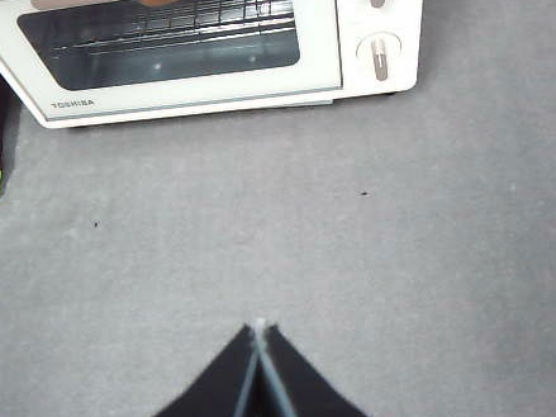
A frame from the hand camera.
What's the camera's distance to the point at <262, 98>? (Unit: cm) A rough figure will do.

53 centimetres

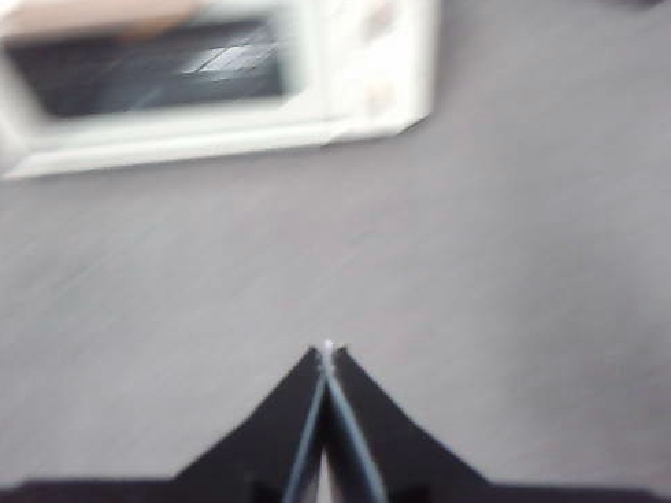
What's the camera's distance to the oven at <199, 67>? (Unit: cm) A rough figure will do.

47 centimetres

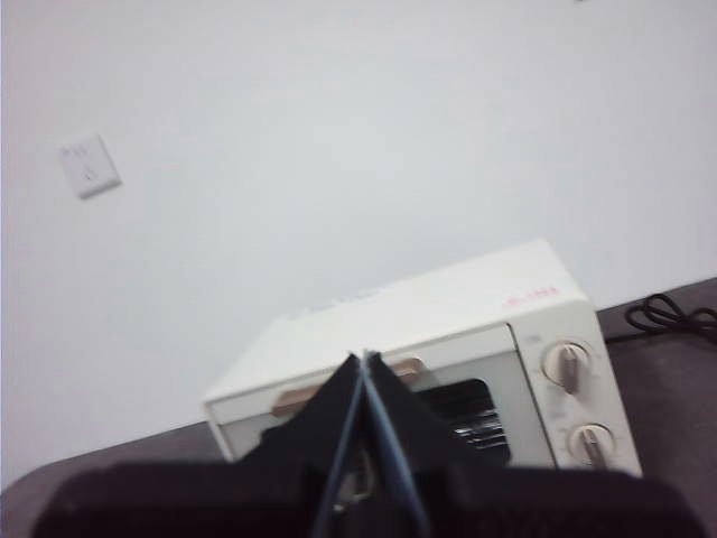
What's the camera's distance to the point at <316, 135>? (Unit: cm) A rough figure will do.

81 centimetres

